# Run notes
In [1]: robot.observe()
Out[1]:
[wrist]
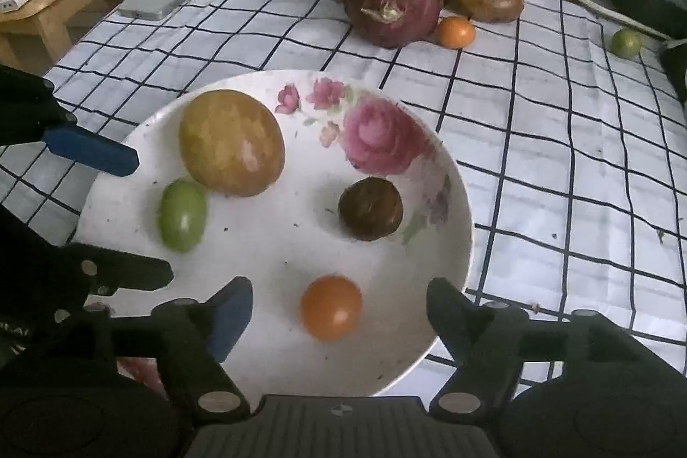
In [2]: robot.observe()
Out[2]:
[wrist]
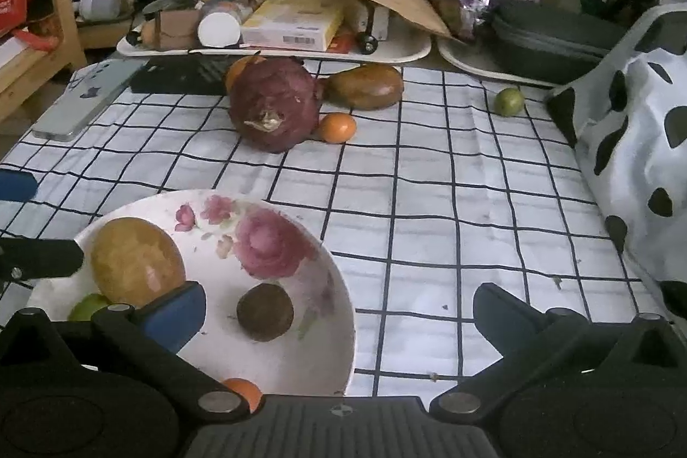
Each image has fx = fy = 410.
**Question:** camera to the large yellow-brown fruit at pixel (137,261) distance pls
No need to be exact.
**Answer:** 20 cm

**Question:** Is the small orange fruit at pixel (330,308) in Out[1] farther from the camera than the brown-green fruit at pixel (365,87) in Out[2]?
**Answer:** no

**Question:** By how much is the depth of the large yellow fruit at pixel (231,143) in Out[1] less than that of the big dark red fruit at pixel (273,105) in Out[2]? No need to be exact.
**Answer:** 11 cm

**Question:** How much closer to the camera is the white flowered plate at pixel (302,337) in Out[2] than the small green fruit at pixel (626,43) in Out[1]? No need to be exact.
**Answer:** 8 cm

